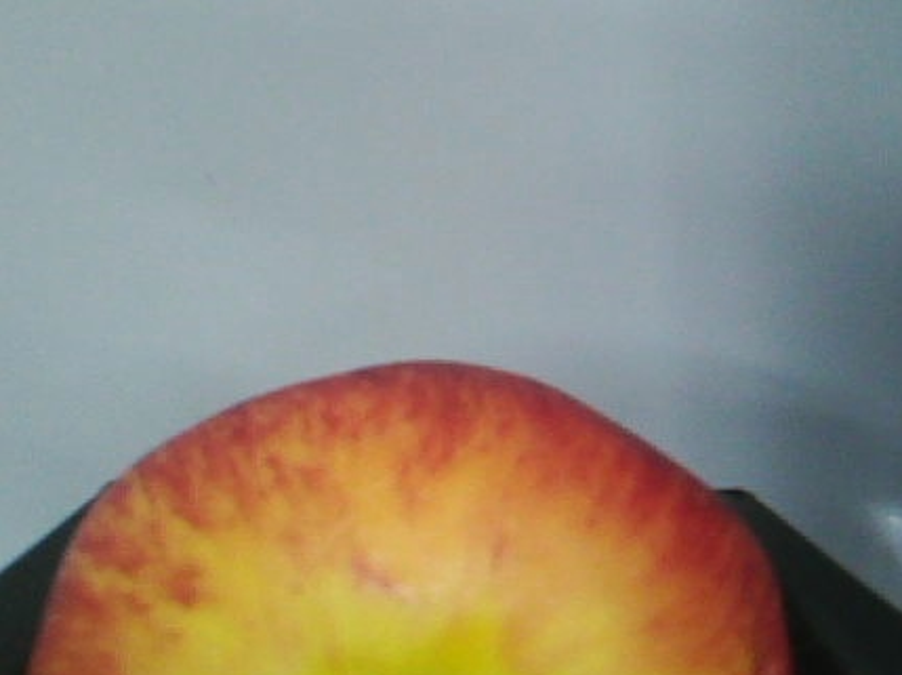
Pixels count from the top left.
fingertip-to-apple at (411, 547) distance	43 millimeters
